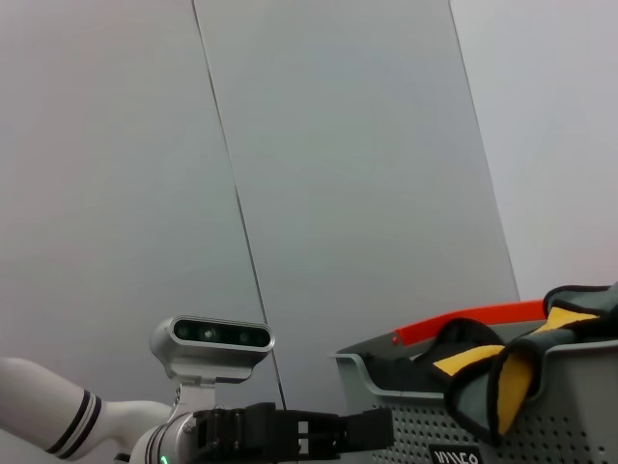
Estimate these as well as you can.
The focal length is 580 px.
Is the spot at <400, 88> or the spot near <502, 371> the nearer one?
The spot near <502, 371>.

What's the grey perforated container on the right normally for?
It's for storing and carrying loose items.

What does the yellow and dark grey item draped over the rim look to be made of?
It looks like soft fabric with dark edging.

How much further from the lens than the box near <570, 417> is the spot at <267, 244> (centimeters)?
~38.6 cm.

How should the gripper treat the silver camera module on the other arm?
Steer clear and don't bump it.

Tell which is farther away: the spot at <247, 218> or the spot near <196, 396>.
The spot at <247, 218>.

